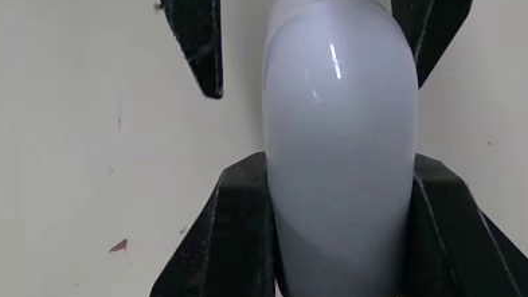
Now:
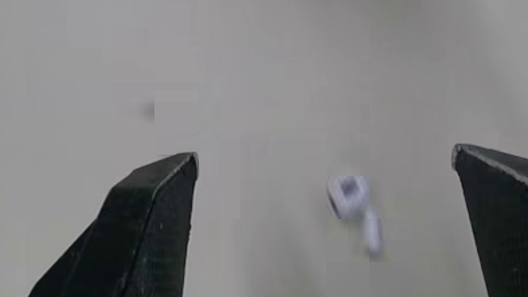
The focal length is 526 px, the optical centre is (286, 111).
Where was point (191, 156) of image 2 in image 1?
on the gripper
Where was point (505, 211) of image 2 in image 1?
on the gripper
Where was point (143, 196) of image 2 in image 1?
on the gripper
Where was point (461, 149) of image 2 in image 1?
on the gripper
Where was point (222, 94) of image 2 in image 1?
out of view
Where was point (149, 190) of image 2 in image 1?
on the gripper
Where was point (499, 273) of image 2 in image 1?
on the gripper
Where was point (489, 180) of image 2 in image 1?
on the gripper
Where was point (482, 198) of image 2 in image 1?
on the gripper
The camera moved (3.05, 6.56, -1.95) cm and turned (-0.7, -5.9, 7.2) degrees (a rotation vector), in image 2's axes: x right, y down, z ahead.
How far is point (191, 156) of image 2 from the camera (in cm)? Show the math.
Match in image 1: it moves with the camera, so can't triangulate
Depth ≈ 9.6 cm
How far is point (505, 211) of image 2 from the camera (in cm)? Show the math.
Match in image 1: it moves with the camera, so can't triangulate
Depth ≈ 8.2 cm
